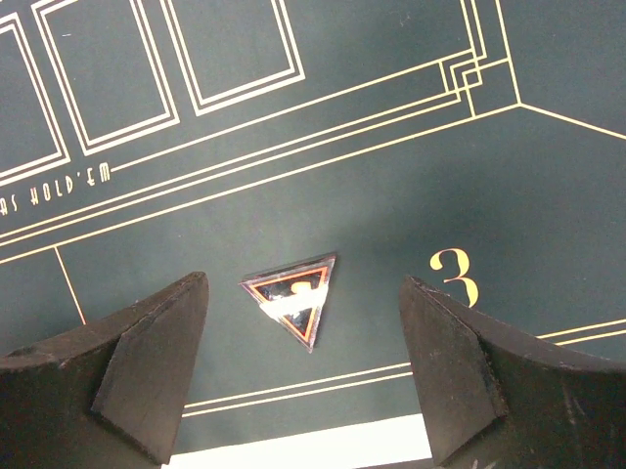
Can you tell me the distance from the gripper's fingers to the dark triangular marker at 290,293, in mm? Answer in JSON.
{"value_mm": 122}

